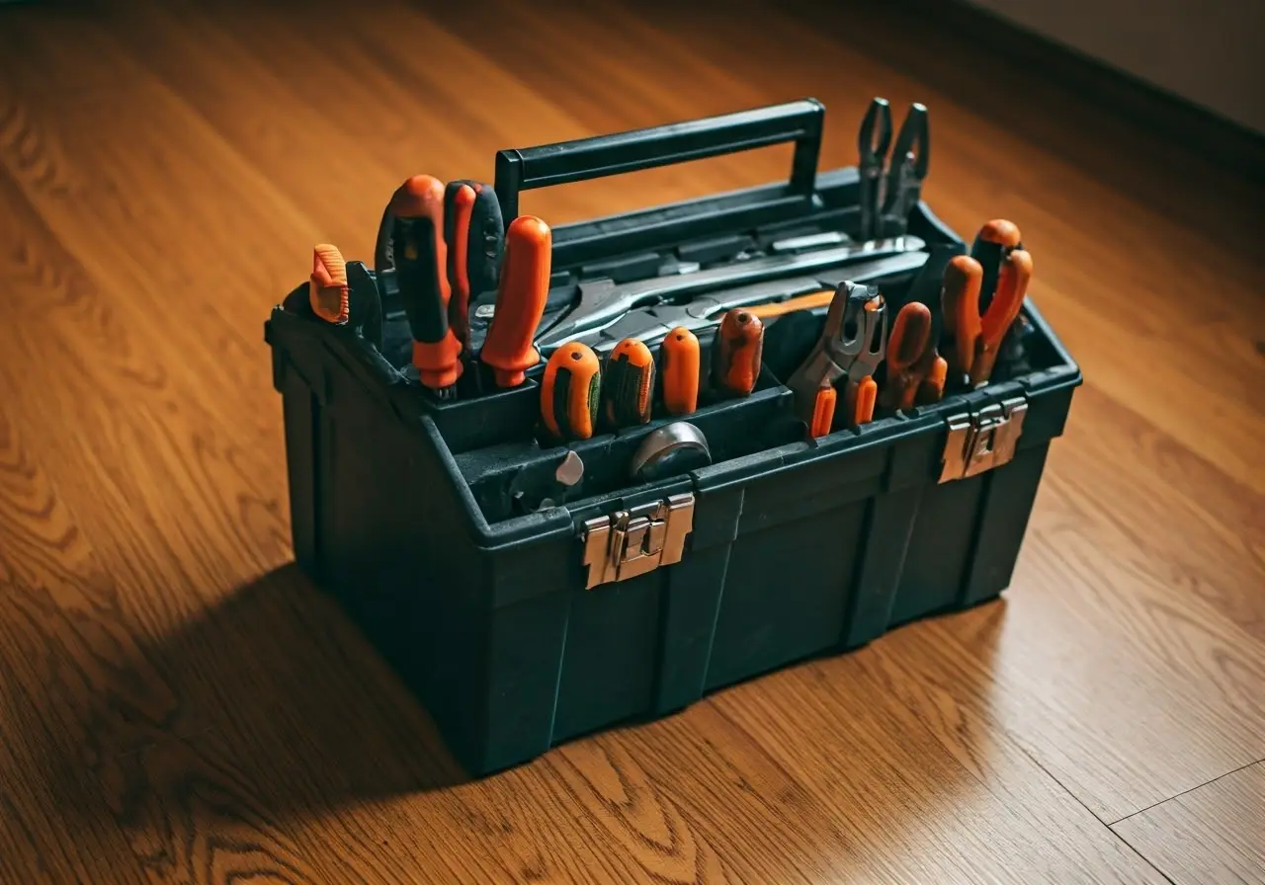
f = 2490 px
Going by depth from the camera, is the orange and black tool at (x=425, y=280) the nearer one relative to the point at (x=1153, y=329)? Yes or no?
yes
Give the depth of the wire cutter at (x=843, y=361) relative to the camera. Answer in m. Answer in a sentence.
The wire cutter at (x=843, y=361) is at a depth of 1.35 metres.
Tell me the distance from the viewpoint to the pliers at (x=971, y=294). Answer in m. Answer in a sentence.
The depth at the pliers at (x=971, y=294) is 1.36 metres.
